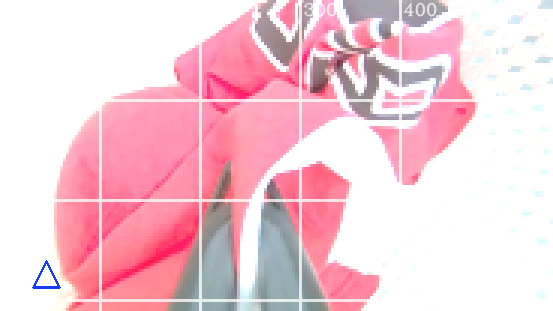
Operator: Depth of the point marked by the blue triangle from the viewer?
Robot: 133 mm
